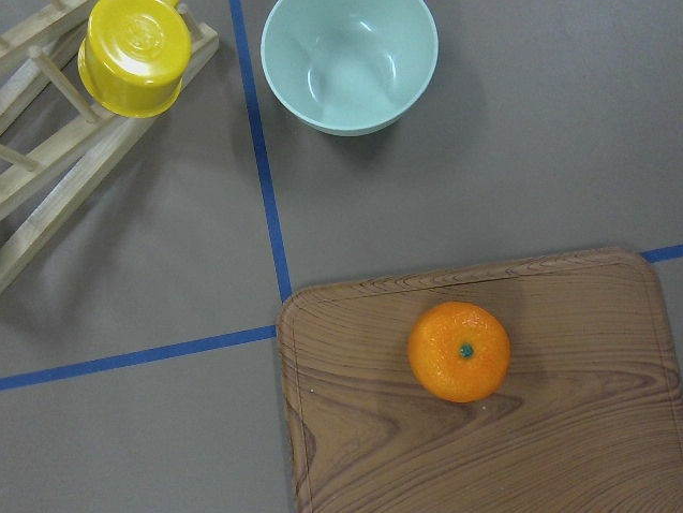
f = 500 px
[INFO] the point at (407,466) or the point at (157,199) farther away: the point at (157,199)
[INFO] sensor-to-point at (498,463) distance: 0.363 m
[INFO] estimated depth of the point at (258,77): 0.435 m
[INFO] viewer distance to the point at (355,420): 0.373 m
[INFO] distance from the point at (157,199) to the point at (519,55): 0.334 m
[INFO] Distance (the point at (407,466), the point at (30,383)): 0.308 m
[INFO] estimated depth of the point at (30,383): 0.403 m
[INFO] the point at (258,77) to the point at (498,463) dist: 0.366 m
